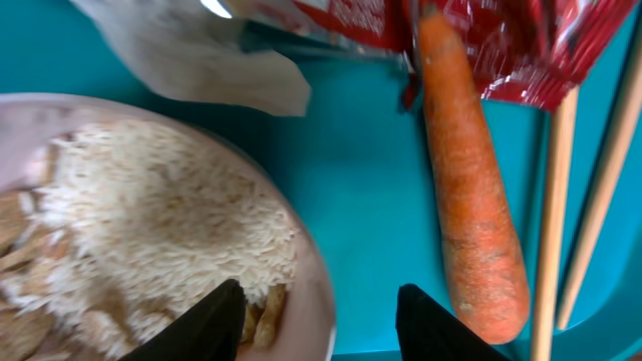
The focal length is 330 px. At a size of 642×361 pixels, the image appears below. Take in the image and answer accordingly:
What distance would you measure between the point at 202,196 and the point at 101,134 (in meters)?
0.03

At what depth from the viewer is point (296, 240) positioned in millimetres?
112

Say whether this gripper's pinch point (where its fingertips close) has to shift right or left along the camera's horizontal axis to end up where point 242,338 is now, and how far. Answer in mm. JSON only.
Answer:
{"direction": "left", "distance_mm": 29}

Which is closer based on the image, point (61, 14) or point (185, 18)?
point (185, 18)

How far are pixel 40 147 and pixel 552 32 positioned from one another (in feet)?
0.49

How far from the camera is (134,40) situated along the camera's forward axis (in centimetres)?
7.0

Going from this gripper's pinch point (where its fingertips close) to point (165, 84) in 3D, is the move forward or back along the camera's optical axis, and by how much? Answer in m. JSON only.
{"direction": "back", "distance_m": 0.022}

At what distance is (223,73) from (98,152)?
0.05 meters

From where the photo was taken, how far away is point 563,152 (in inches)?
4.43

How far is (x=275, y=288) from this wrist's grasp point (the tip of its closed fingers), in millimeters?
27

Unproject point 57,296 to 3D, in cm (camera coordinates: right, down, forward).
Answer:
(-8.5, 3.7, 10.4)

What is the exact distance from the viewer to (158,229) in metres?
0.10

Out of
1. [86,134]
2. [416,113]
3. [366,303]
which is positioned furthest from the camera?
[366,303]

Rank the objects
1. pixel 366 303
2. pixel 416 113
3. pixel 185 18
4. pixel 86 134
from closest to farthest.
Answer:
pixel 185 18 < pixel 86 134 < pixel 416 113 < pixel 366 303

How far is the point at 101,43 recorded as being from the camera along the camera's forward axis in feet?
0.34

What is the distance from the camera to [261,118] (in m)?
0.11

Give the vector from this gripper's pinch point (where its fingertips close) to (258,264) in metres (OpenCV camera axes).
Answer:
(-0.021, -0.005, 0.018)

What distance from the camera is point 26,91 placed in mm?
105

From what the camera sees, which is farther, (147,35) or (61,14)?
(61,14)

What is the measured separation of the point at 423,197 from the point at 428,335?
6.6cm

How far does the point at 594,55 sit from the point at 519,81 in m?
0.02

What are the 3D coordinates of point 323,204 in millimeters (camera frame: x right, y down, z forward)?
(1, 9, 126)

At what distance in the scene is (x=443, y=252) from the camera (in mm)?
128

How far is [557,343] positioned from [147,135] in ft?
0.66

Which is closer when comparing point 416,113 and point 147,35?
point 147,35

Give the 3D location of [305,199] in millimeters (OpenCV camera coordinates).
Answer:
(-6, 7, 124)

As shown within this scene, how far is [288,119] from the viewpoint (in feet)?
0.37
